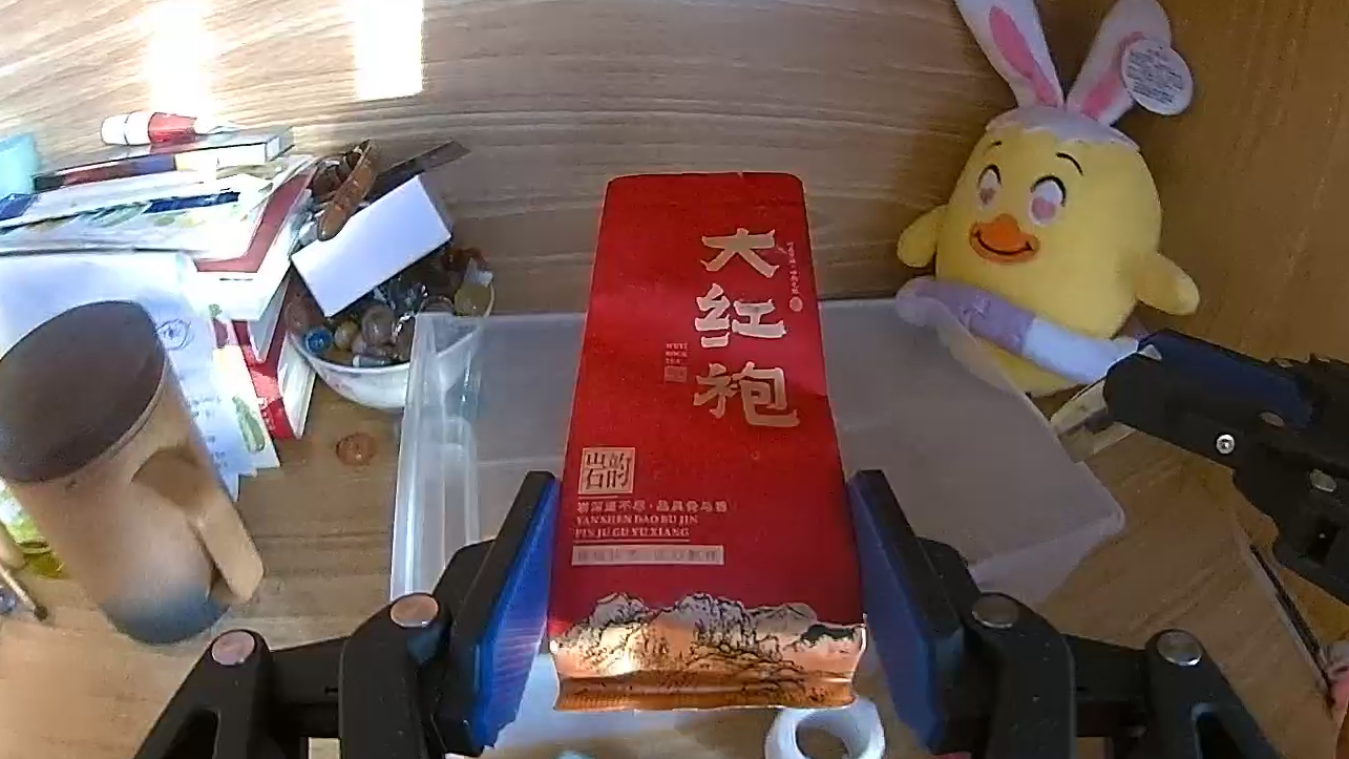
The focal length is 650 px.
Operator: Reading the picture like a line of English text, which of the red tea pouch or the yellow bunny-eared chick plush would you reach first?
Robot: The red tea pouch.
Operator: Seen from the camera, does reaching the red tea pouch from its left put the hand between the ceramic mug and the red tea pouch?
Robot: Yes.
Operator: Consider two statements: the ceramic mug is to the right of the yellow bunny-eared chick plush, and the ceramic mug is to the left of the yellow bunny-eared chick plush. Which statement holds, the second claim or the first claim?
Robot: The second claim.
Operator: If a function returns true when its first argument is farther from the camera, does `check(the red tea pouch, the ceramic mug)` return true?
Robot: No.
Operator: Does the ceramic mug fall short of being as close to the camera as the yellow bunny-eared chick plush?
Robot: No.
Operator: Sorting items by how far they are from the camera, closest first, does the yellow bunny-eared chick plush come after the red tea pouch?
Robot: Yes.
